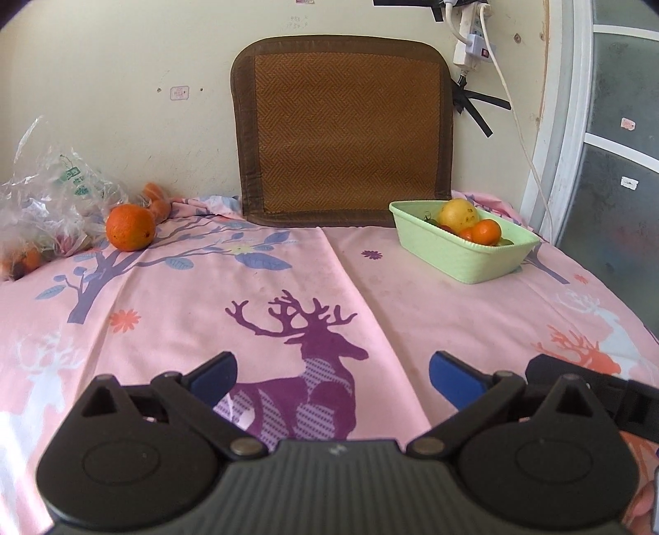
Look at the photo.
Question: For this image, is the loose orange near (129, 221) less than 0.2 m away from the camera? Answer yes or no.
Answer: no

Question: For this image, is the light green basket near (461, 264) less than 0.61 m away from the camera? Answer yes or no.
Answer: yes

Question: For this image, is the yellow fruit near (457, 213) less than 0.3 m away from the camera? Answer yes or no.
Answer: no

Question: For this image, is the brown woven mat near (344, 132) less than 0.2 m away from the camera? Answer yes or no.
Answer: no

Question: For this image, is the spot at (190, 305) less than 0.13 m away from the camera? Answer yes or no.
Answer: no

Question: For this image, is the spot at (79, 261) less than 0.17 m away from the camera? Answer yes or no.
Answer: no

